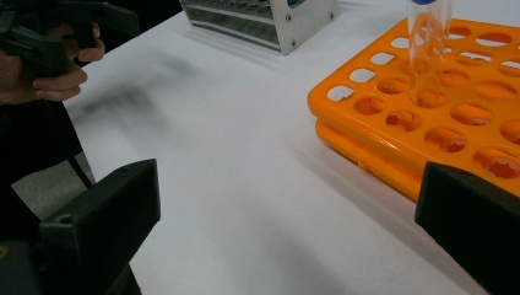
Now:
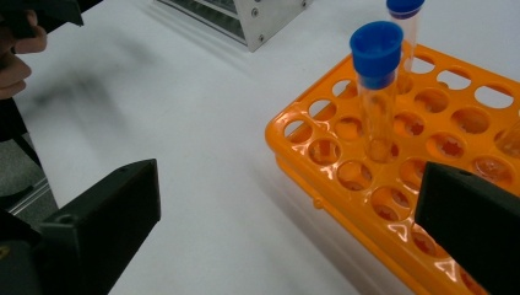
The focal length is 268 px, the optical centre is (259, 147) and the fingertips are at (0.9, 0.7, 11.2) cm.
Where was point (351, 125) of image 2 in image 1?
[394, 84]
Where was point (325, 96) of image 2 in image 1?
[365, 64]
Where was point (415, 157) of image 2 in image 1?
[464, 101]
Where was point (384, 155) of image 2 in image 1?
[432, 100]
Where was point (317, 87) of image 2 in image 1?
[356, 58]
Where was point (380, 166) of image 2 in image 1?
[430, 110]
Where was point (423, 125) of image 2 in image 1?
[469, 77]
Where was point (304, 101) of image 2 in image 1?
[345, 69]
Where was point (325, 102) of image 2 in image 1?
[365, 70]
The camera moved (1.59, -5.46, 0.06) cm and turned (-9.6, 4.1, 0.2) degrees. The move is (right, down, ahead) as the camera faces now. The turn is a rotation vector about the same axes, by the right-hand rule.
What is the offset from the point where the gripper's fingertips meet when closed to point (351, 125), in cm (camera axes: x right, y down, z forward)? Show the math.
Match in image 1: (394, 84)
Lens distortion: small
Corrected for the turn = (394, 84) rotated by (9.6, -4.1, -0.2) degrees = (377, 37)
Shift in y = 37 - 125 = -88 px
Pixels from centre = 37 - 147 = -110 px
Depth = (focal length × move down - pixels from centre × move ahead) / shift = (268 × (-5.46) - (-110) × 0.06) / (-88) = (-1463.28 - (-6.6)) / (-88) = -1456.68 / (-88) = 16.6 cm
Right of the camera = (x - centre x) × depth / focal length = (351 - 259) × 16.6 / 268 = 5.7 cm
Down from the camera = (y - centre y) × depth / focal length = (125 - 147) × 16.6 / 268 = -1.4 cm
Offset = (right, down, depth) - fingertips = (5.7, -1.4, 16.6) - (0.9, 0.7, 11.2) = (4.8, -2.1, 5.4) cm
Between the fingers? no
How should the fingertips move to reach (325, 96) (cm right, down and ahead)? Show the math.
Match in image 1: (365, 64)
Lens distortion: small
Corrected for the turn = (365, 64) rotated by (9.6, -4.1, -0.2) degrees = (349, 14)
Shift in y = 14 - 96 = -82 px
Pixels from centre = 14 - 147 = -133 px
Depth = (focal length × move down - pixels from centre × move ahead) / shift = (268 × (-5.46) - (-133) × 0.06) / (-82) = (-1463.28 - (-7.98)) / (-82) = -1455.3 / (-82) = 17.7 cm
Right of the camera = (x - centre x) × depth / focal length = (325 - 259) × 17.7 / 268 = 4.4 cm
Down from the camera = (y - centre y) × depth / focal length = (96 - 147) × 17.7 / 268 = -3.4 cm
Offset = (right, down, depth) - fingertips = (4.4, -3.4, 17.7) - (0.9, 0.7, 11.2) = (3.5, -4.1, 6.5) cm
Between the fingers? no
